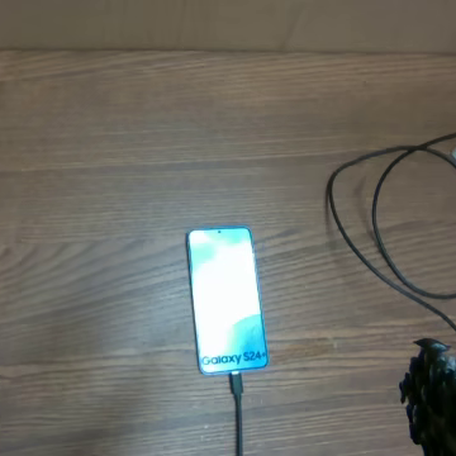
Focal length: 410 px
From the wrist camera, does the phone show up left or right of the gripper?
Right
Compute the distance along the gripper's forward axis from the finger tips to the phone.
284 millimetres
